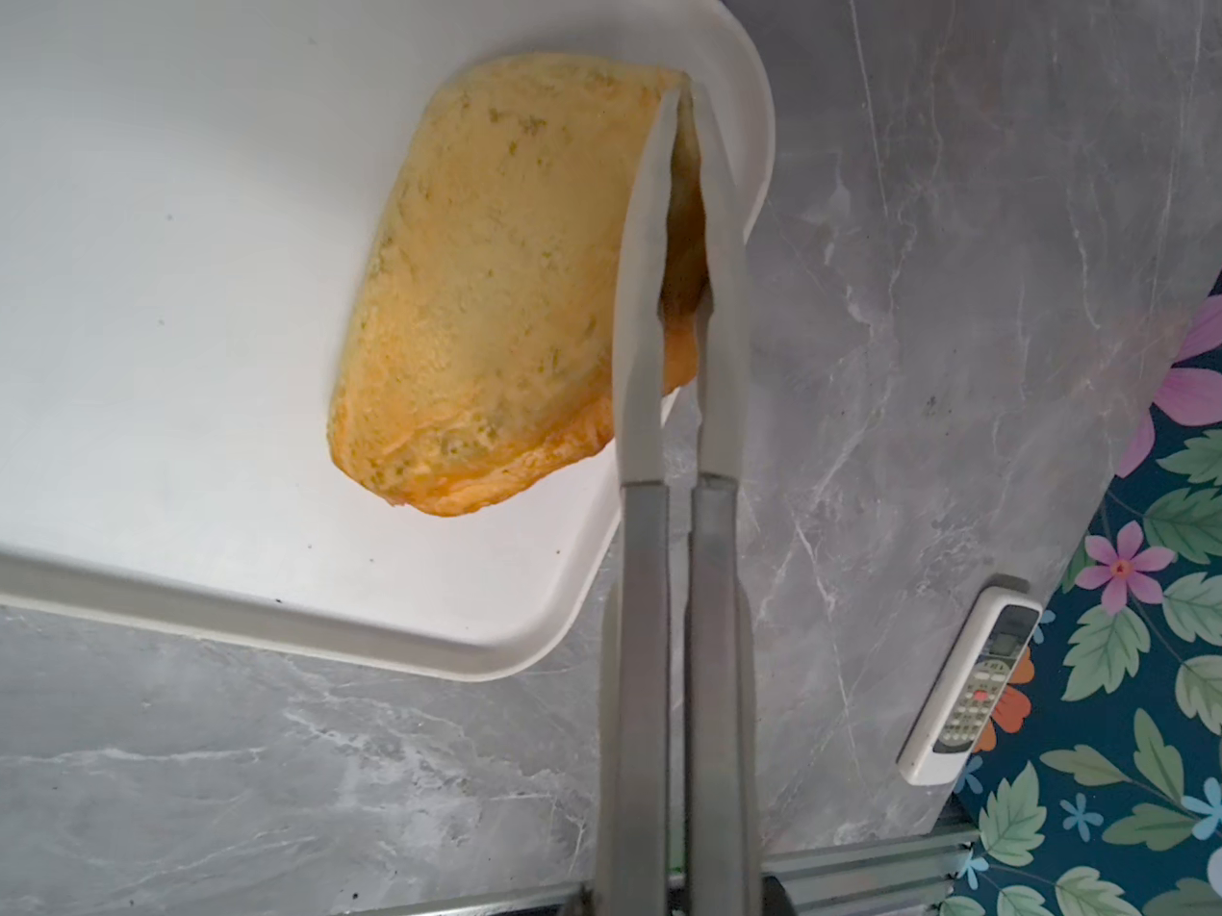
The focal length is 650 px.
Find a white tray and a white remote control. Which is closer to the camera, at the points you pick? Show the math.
White tray: at (39, 208), depth ≈ 14.9 cm
White remote control: at (982, 661), depth ≈ 40.2 cm
Comparison: 14.9 < 40.2
Closer: white tray
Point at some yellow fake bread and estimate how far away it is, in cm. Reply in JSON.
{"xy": [475, 372], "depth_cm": 15.4}
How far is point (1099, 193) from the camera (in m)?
0.318
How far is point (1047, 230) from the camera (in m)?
0.310
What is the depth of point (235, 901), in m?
0.245
